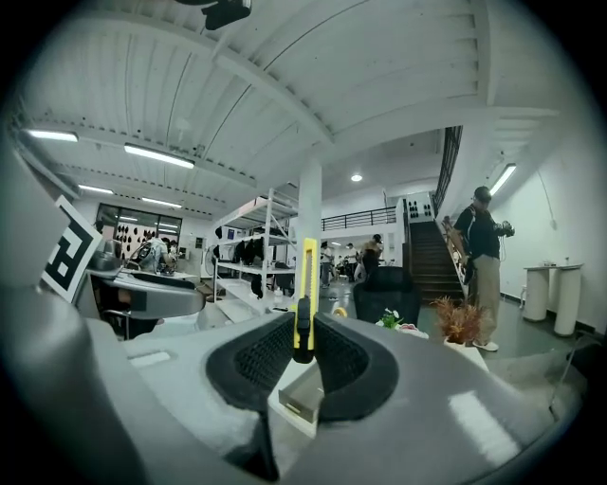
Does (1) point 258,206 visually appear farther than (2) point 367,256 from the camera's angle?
No

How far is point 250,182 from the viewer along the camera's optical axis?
2808mm

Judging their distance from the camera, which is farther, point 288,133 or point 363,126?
point 288,133

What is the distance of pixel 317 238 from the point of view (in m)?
1.84

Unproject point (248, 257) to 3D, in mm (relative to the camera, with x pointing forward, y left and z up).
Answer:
(1684, 691, -181)

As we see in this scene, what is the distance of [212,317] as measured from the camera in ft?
7.14

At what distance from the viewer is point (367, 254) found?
2591 millimetres

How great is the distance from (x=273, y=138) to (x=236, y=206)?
8.432 ft

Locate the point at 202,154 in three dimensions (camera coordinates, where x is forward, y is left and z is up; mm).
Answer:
(1951, 1774, 1530)

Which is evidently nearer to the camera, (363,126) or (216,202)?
(363,126)

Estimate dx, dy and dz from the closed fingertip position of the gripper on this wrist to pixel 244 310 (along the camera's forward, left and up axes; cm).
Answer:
(230.0, 111.2, -121.2)

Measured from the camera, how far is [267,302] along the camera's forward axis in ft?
5.01

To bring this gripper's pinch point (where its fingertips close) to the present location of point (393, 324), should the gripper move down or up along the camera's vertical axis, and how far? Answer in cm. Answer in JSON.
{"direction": "down", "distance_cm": 31.5}

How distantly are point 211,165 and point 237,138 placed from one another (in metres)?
0.86

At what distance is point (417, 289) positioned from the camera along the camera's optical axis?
2.741 feet

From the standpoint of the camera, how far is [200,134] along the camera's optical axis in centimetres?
152.6

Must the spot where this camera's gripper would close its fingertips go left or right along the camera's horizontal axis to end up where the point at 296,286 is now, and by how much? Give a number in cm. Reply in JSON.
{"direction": "left", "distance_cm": 9.4}

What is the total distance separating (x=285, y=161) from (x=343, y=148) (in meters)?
1.13

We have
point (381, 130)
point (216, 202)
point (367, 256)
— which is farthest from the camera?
point (216, 202)

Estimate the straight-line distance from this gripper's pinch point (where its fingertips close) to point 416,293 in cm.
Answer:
112.0

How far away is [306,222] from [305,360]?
1.75 meters

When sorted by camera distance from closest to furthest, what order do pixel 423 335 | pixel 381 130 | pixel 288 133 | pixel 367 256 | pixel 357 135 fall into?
pixel 423 335 < pixel 381 130 < pixel 357 135 < pixel 288 133 < pixel 367 256

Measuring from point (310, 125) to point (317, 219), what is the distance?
1156 mm

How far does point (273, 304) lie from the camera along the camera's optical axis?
57.66 inches

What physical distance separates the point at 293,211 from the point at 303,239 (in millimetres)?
468

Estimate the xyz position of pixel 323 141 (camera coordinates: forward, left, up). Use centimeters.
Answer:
(162.8, -25.4, 131.5)

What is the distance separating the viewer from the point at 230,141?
69.65 inches
